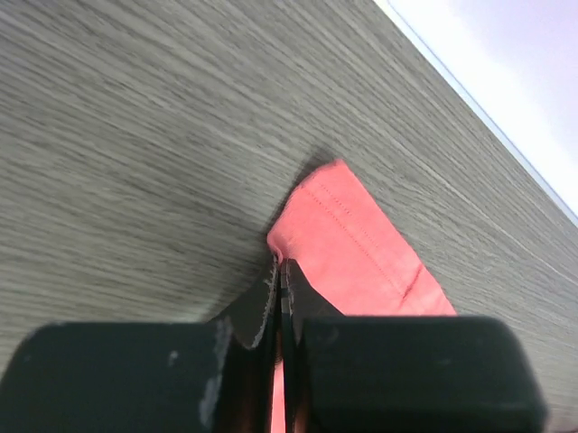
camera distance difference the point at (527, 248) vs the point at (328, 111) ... 11 cm
